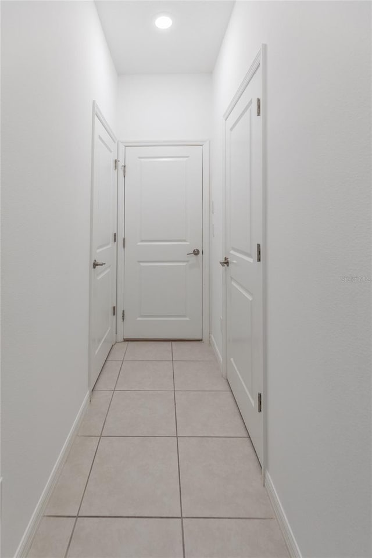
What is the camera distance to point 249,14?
1921mm

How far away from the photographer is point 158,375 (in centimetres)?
274

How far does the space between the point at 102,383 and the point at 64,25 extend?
224cm

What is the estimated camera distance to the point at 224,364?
2695 millimetres

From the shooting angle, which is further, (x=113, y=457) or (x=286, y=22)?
(x=113, y=457)

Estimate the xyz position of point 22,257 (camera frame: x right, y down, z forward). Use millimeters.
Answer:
(-578, -75, 1193)

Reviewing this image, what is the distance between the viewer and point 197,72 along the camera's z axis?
3395 mm

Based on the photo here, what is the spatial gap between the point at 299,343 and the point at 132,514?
3.17 feet

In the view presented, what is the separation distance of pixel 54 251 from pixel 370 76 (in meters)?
1.34

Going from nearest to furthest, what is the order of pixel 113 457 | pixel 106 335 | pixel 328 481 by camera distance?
pixel 328 481 < pixel 113 457 < pixel 106 335

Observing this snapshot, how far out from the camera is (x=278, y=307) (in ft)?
4.55

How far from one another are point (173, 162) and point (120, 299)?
4.98 ft

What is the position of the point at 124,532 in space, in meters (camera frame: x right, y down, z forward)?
(-0.23, 0.96, 1.28)

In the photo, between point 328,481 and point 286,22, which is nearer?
point 328,481

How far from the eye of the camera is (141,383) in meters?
2.57

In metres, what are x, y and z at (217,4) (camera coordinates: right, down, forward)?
(0.22, -1.94, 2.39)

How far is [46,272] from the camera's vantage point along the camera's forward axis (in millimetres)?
1444

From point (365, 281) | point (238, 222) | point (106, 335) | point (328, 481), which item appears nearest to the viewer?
point (365, 281)

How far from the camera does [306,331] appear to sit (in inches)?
43.1

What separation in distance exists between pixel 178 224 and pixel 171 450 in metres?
2.28

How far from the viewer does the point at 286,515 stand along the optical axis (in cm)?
126

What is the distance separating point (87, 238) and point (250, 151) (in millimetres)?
1164

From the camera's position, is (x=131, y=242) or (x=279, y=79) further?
(x=131, y=242)
